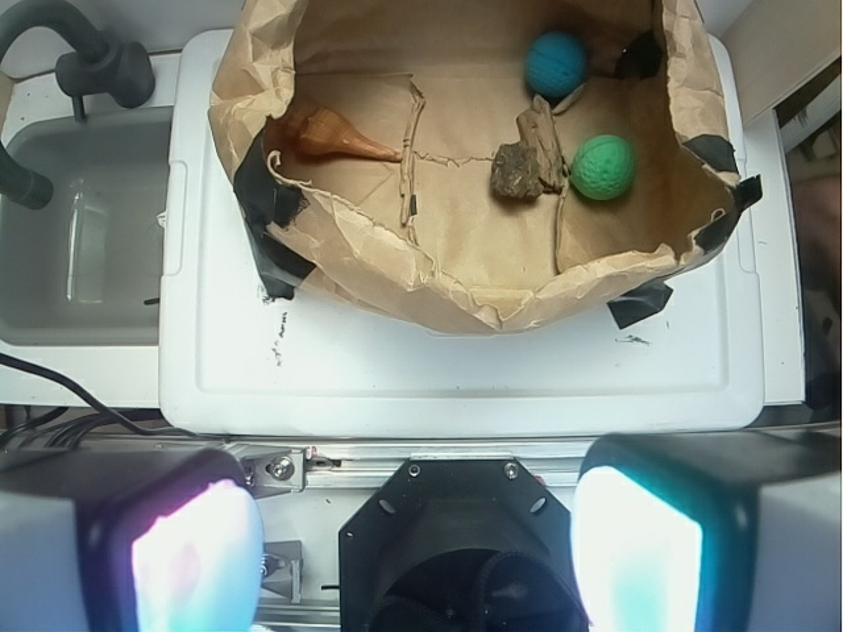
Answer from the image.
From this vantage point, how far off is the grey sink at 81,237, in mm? approximately 340 mm
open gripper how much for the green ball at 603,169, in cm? approximately 3.8 cm
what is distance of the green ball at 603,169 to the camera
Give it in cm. approximately 25.8 cm
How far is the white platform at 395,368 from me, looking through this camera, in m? approximately 0.290 m
